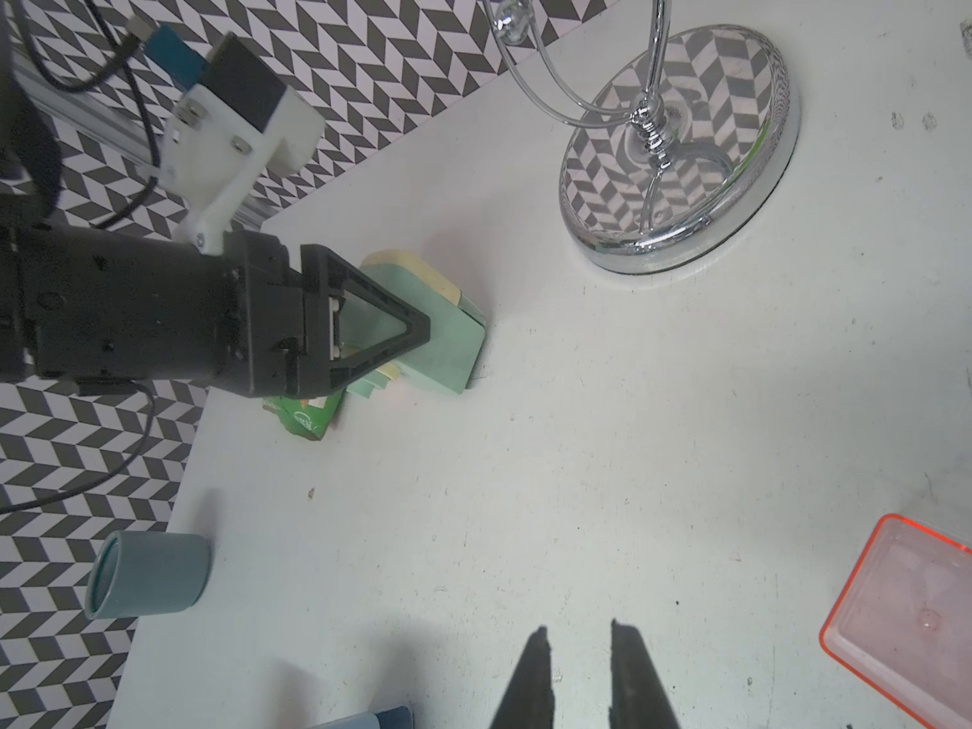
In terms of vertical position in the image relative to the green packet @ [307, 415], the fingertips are further down.
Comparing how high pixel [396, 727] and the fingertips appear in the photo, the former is lower.
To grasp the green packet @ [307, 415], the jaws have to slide left.
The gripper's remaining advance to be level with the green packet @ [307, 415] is 10.3 inches.
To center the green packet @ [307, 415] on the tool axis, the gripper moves 8.3 inches to the left and 3.6 inches down.
